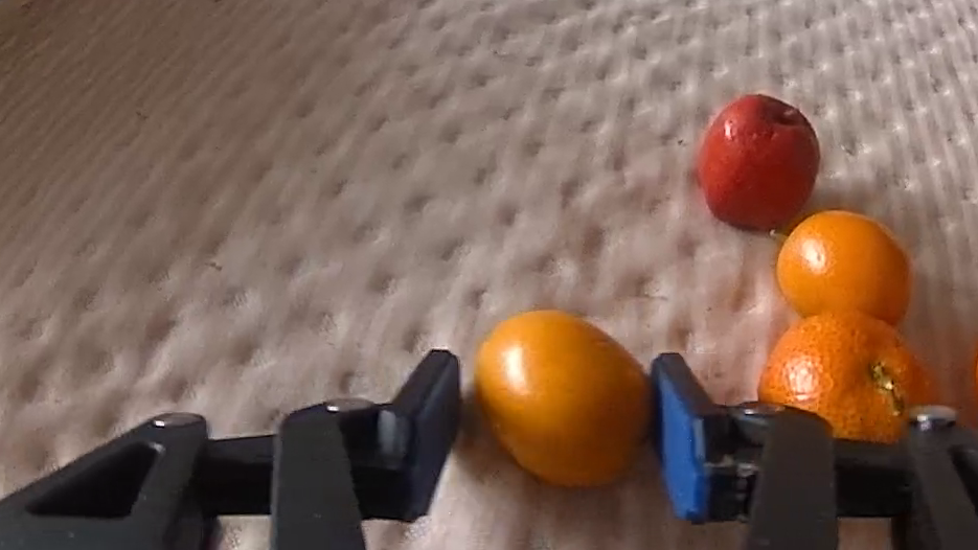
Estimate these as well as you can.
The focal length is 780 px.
- If the red apple and the orange at 564,397 swapped places, would the red apple end up farther from the camera than it is now?
- no
- If the arm must approach the orange at 564,397 from the side without crossing over the red apple in the image, should it come from the right or left?
- left
- If a photographer sorted just the orange at 564,397 and the red apple into near and far layers, would the red apple go in the foreground or the background?
- the background
- Sweeping a sheet leftward across the whole view, which ends up covered last: the red apple or the orange at 564,397?
- the orange
